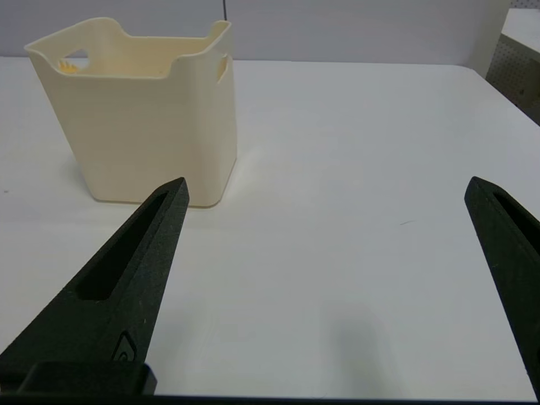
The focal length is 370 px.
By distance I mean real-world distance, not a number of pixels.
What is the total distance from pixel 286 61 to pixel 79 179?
15.88 inches

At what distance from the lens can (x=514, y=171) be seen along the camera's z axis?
1.122 feet

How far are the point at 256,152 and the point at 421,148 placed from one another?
0.577ft

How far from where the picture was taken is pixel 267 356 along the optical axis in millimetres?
203

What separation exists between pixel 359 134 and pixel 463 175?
0.402ft

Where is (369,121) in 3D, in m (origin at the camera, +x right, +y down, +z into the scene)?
(0.121, -0.099, 0.436)

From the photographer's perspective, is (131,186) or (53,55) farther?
(131,186)

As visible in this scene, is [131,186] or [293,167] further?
[293,167]

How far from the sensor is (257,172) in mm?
352

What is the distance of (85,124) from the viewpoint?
0.859ft

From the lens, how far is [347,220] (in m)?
0.29

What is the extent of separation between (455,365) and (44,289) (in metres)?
0.26

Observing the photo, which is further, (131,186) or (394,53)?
(394,53)

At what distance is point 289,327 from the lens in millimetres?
216

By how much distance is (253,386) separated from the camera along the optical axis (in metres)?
0.19

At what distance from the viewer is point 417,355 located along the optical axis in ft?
0.65

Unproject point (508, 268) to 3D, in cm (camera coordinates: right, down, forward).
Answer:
(6.0, 1.7, 8.8)

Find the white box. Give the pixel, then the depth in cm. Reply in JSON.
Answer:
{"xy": [157, 112], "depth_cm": 24.9}
